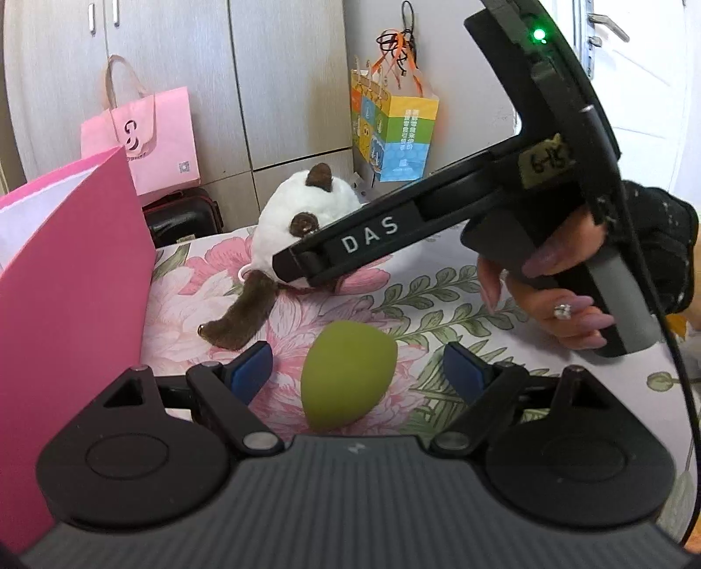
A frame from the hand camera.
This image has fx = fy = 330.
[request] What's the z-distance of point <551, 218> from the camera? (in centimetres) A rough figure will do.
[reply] I'd say 11 centimetres.
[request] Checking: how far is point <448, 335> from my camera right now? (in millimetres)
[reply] Close to 182 millimetres.
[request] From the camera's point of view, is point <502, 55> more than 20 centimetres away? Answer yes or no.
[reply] No
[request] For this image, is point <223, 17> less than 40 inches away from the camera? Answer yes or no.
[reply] Yes
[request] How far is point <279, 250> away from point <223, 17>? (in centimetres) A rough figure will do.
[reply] Around 85 centimetres.
